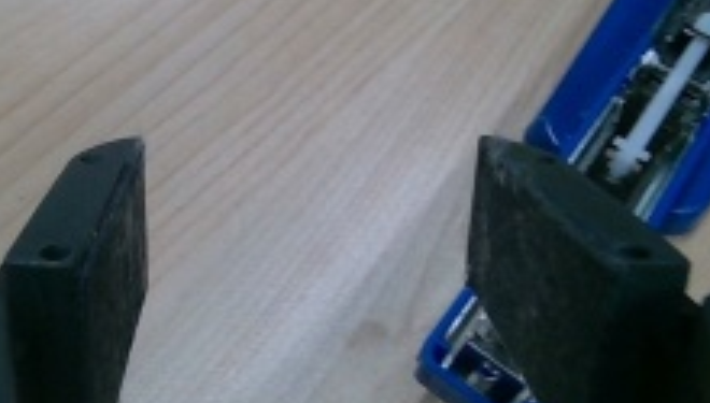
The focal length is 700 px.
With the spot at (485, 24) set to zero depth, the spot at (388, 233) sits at -4.4 centimetres.
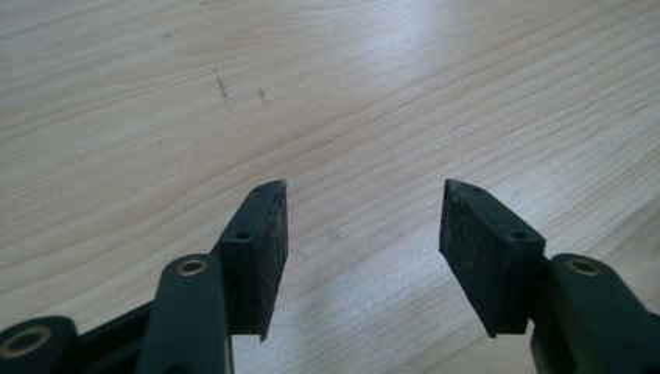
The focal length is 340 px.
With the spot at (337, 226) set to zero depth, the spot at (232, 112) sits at 4.2 centimetres.
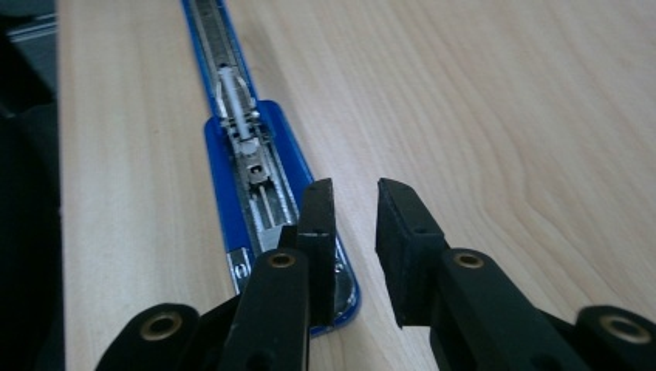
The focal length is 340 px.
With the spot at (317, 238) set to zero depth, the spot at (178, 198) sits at 11.6 centimetres.
